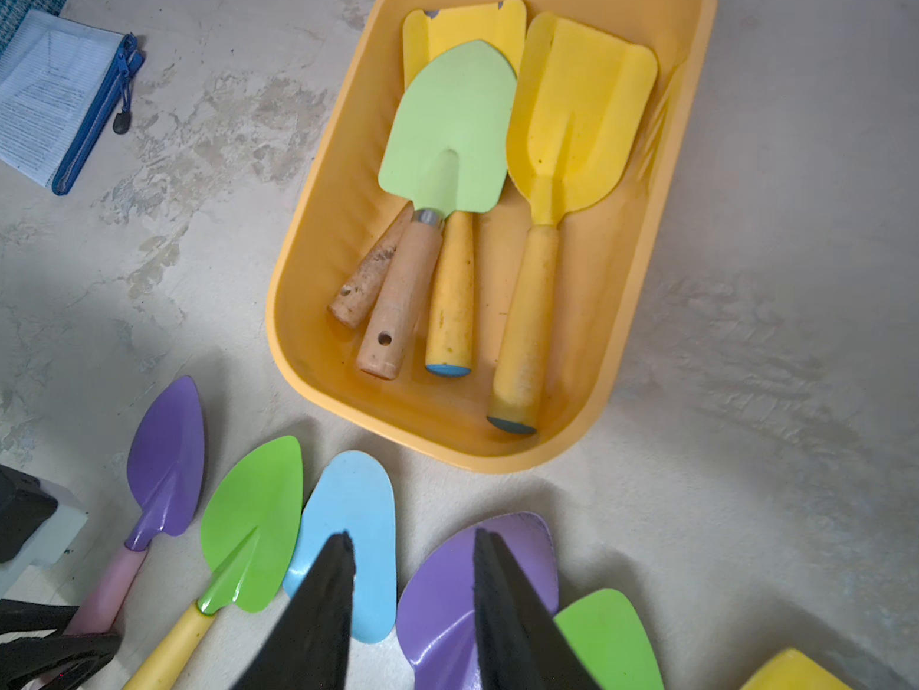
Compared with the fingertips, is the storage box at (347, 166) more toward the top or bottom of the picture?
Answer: top
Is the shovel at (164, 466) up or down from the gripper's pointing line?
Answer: down
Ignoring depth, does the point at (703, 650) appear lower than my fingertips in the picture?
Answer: yes
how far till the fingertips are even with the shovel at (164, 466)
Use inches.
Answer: 5.4 in
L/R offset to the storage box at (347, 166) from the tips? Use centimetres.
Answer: 3.9 cm to the left
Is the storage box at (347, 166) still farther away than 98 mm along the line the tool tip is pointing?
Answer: yes
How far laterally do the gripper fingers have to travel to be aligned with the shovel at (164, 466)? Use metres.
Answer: 0.167 m to the left
